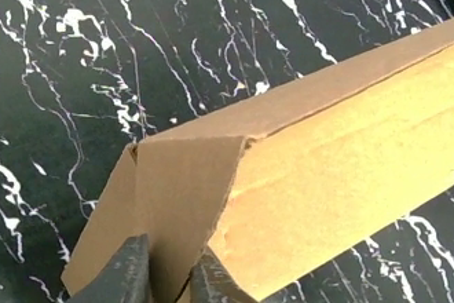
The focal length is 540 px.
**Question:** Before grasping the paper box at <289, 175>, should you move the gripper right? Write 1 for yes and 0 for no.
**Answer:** 1

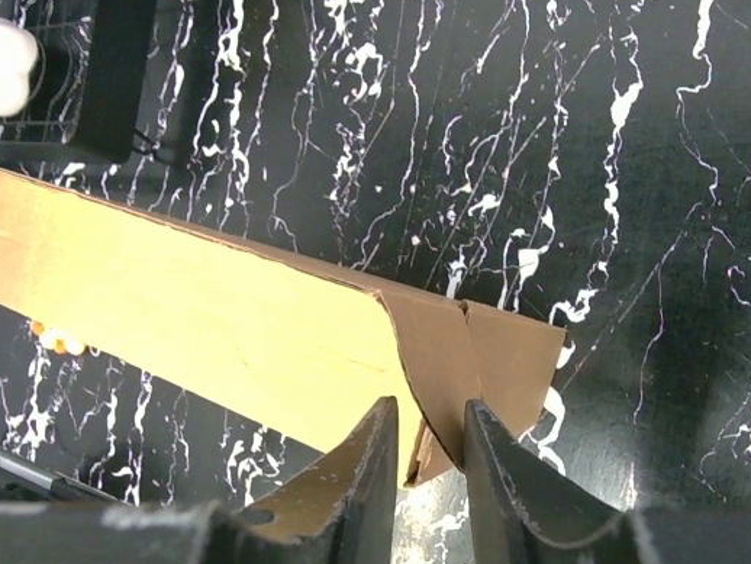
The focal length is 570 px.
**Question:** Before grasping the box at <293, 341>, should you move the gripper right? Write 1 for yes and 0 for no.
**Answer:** 0

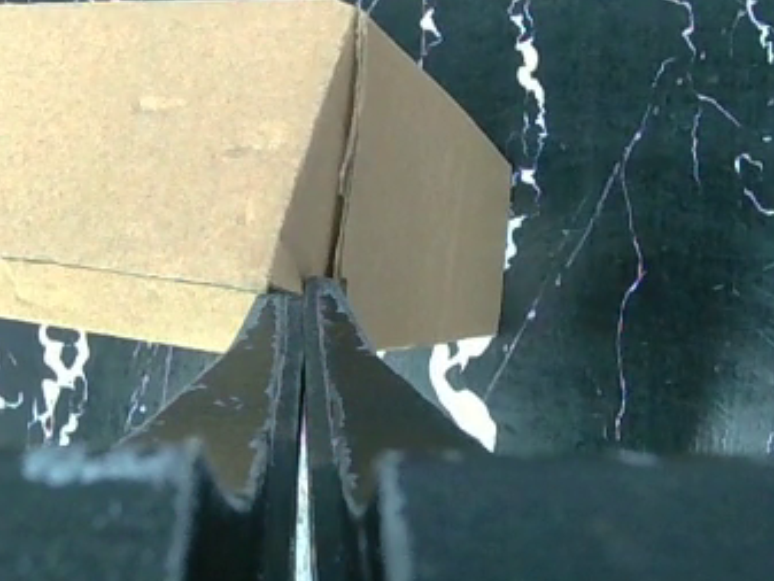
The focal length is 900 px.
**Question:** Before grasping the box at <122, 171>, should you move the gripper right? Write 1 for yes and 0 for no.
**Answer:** 0

